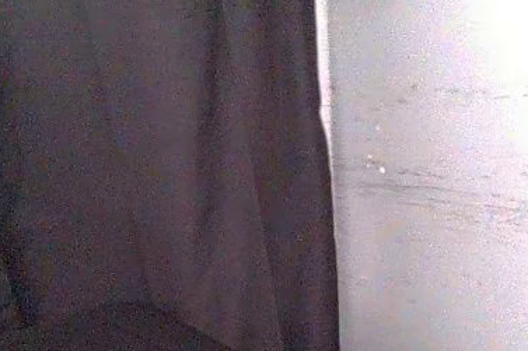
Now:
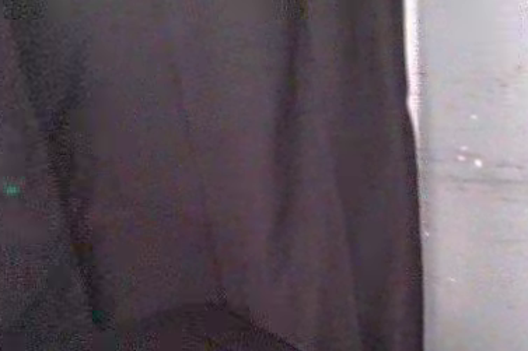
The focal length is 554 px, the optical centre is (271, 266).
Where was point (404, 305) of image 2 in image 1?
[319, 301]
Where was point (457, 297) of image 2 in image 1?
[367, 292]
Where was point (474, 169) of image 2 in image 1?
[379, 176]
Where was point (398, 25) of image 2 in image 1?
[311, 42]
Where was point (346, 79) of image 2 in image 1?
[264, 89]
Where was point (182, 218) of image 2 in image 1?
[108, 219]
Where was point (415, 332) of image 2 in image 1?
[330, 326]
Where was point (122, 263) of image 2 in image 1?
[47, 262]
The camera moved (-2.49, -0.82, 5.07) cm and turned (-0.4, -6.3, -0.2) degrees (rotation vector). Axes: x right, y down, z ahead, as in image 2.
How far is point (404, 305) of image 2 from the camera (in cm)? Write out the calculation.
Match in image 1: (319, 301)
Lens distortion: small
With the camera's turn undone = (319, 301) rotated by (0.4, 6.3, 0.2) degrees = (381, 298)
Disparity in x = 381 - 404 = -23 px
Pixels from centre = 381 - 271 = 110 px
Depth = (focal length * move right - pixels from centre * move ahead) / disparity = (554 * (-2.49) - 110 * 5.07) / (-23) = (-1379.46 - 557.7) / (-23) = -1937.16 / (-23) = 84.2 cm
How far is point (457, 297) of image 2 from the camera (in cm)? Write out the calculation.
Match in image 1: (367, 292)
Lens distortion: small
With the camera's turn undone = (367, 292) rotated by (0.4, 6.3, 0.2) degrees = (431, 289)
Disparity in x = 431 - 457 = -26 px
Pixels from centre = 431 - 271 = 160 px
Depth = (focal length * move right - pixels from centre * move ahead) / disparity = (554 * (-2.49) - 160 * 5.07) / (-26) = (-1379.46 - 811.2) / (-26) = -2190.66 / (-26) = 84.3 cm
